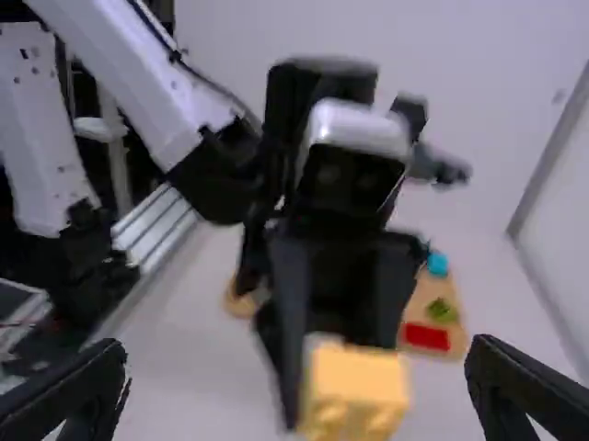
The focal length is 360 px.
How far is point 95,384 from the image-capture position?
0.267 feet

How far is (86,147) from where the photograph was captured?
1.151 metres

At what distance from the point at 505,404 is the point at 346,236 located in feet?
0.385

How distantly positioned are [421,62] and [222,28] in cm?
40.1

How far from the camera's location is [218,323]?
542 mm

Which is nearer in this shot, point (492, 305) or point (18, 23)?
point (18, 23)

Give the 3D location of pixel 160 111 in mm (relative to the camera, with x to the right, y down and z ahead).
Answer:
(-97, -81, 257)

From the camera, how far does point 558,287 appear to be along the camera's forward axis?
65.2cm

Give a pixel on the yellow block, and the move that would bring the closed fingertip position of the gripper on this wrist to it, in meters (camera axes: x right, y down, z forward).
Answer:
(357, 390), offset (0.019, 0.018, 0.020)

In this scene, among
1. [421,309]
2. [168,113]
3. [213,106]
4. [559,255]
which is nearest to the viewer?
[168,113]

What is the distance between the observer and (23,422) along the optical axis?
62 millimetres

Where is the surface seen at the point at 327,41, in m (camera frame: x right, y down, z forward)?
(0.062, -0.359, 0.703)

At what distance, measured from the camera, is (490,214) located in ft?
2.705

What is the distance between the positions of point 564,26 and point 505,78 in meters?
0.112

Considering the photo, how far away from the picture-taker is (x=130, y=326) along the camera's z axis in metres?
0.521

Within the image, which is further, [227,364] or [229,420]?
[227,364]

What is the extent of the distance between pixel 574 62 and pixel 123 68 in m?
0.762

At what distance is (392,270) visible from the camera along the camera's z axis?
0.178 m
